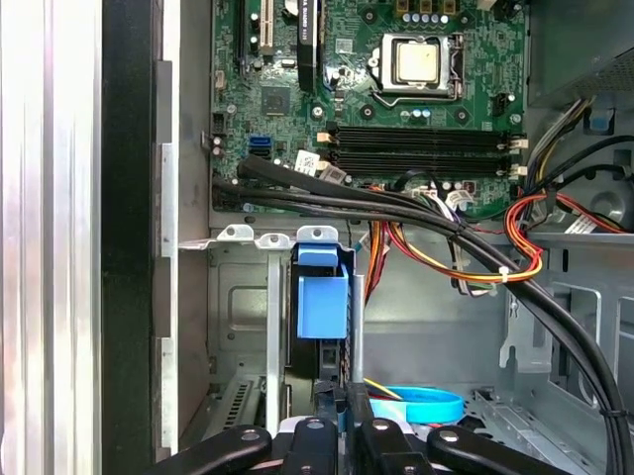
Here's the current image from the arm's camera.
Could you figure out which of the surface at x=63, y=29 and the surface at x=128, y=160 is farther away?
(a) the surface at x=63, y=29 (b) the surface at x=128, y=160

a

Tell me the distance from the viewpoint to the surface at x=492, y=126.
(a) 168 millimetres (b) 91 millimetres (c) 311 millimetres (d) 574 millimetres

c

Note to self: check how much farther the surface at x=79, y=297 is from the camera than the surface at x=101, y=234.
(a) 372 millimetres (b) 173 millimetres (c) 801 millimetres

b

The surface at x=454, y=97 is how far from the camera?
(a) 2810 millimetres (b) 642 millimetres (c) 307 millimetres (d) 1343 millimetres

c

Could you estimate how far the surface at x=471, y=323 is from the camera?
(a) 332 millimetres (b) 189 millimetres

a

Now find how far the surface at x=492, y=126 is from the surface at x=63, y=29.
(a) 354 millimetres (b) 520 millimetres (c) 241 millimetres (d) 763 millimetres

a

